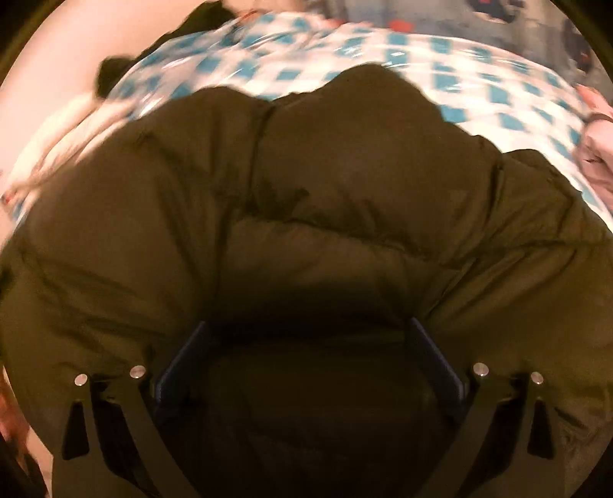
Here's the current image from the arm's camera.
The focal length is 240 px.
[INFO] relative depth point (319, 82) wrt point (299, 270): 9.5 inches
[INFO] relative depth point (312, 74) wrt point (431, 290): 10.3 inches
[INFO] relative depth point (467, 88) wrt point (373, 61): -3.6 inches
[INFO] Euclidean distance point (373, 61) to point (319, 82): 5.6 inches
